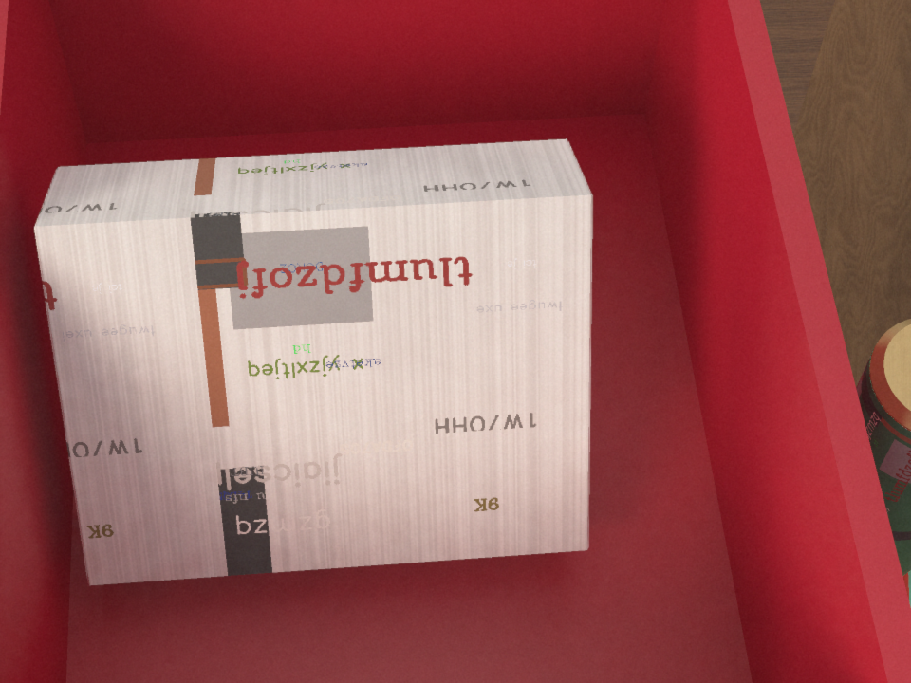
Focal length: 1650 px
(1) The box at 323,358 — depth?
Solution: About 24.1 inches.
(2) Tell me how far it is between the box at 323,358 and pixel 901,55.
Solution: About 32.5 inches.
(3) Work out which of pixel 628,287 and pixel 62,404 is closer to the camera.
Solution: Pixel 62,404.
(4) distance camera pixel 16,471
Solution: About 23.2 inches.
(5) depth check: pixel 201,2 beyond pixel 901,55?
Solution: Nope.
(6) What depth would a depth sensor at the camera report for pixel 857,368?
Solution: About 57.3 inches.
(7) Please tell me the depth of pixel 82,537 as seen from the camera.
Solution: About 25.1 inches.
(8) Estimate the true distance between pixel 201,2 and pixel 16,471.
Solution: About 9.7 inches.
